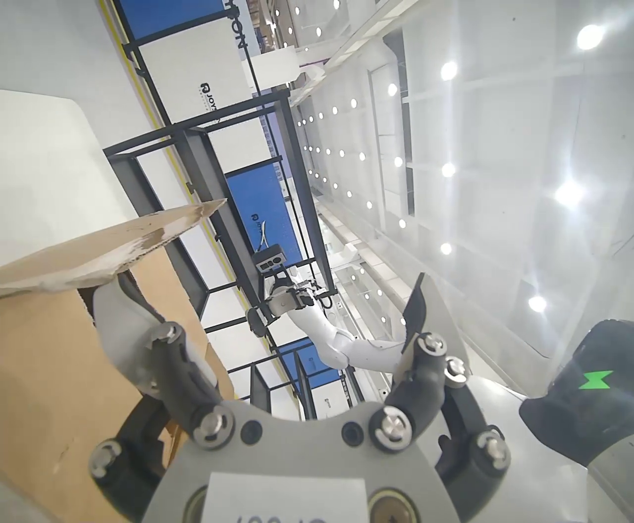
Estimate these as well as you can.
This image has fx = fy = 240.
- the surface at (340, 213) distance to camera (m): 7.4
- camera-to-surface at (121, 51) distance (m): 2.0
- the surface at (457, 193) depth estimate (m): 4.4
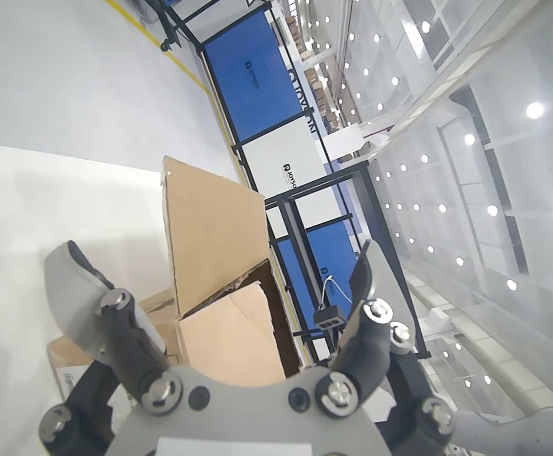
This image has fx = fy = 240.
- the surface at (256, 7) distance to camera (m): 2.9
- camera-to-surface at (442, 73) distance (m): 3.7
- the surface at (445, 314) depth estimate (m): 5.1
